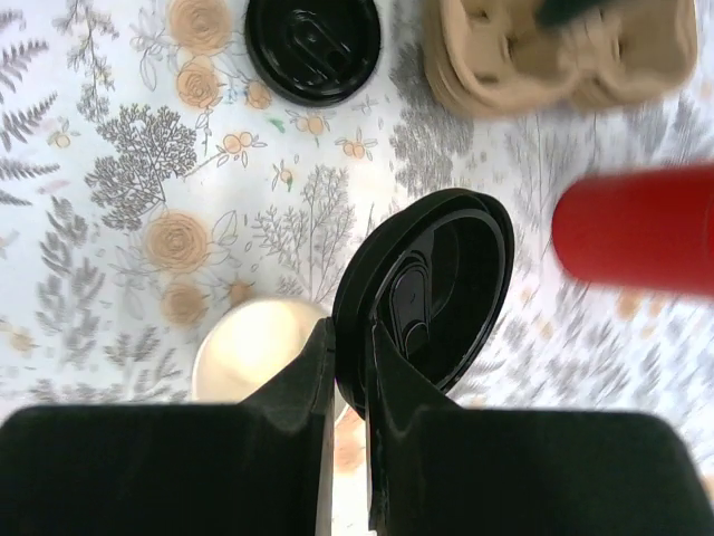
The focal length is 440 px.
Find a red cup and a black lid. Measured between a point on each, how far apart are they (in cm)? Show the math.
Red cup: pixel (633, 229), depth ≈ 31.9 cm
Black lid: pixel (314, 49), depth ≈ 29.2 cm
Gap across the image ≈ 25.9 cm
Depth gap = 31.9 − 29.2 = 2.7 cm
Straight-line distance = √(gap across the image² + depth gap²) = √(25.9² + 2.7²) = 26.0 cm
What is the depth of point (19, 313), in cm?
26.9
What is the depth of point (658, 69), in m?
0.34
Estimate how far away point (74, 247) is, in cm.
27.6
